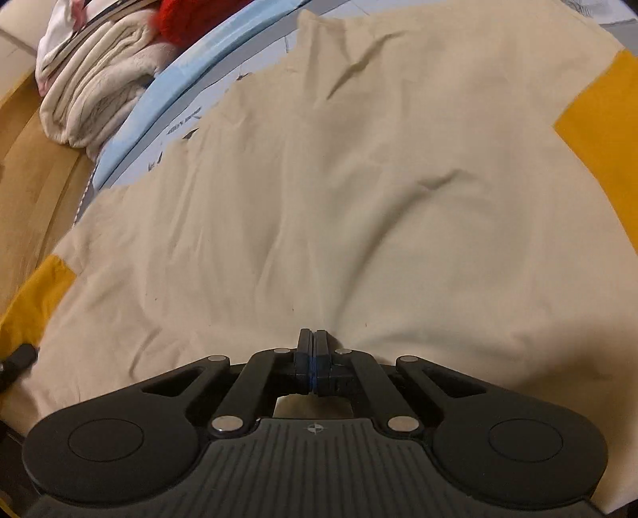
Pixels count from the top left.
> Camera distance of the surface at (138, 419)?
5.1 centimetres
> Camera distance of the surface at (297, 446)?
5.1 centimetres
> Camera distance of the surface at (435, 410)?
6.1 centimetres
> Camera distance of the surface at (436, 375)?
7.7 centimetres
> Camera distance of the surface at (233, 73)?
44.3 centimetres
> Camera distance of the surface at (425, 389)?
6.9 centimetres
